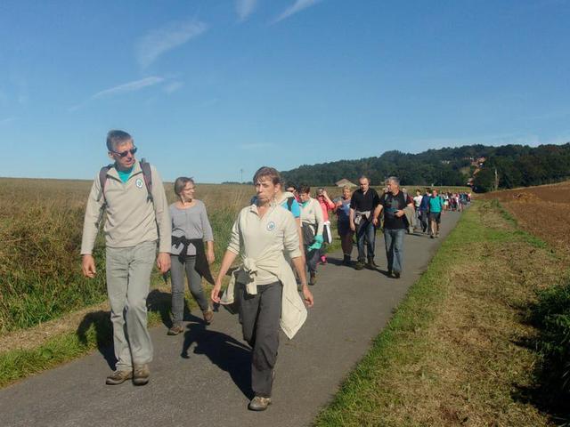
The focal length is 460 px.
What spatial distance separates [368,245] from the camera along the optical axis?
33.8 feet

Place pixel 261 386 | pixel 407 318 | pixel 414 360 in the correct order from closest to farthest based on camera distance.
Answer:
pixel 261 386 → pixel 414 360 → pixel 407 318

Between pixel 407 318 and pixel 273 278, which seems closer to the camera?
pixel 273 278

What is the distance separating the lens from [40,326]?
577cm

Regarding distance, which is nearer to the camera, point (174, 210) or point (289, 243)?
point (289, 243)

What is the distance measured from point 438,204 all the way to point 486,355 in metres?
14.1

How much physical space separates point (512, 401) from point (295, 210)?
4073 mm

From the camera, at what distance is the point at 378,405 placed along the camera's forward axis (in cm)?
364

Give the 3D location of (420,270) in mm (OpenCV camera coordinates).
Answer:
(2971, 1256, 10102)

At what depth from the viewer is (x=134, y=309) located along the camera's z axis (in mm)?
4180

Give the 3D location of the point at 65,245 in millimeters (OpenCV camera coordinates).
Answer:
(-3855, 571, 8109)

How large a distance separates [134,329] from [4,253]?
162 inches

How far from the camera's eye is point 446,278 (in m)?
8.53

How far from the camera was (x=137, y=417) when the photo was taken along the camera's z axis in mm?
3555

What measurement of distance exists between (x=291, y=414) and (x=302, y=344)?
1.64 metres

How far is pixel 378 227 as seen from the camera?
62.1ft

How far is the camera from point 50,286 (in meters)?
7.51

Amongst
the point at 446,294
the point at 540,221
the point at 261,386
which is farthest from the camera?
the point at 540,221

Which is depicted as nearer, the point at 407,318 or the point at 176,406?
the point at 176,406

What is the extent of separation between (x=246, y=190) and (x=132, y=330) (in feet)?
50.5

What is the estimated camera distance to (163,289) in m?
7.85

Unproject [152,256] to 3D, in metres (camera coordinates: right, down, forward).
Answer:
(-1.26, 0.41, 4.41)

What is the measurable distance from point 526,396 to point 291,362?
2145 mm
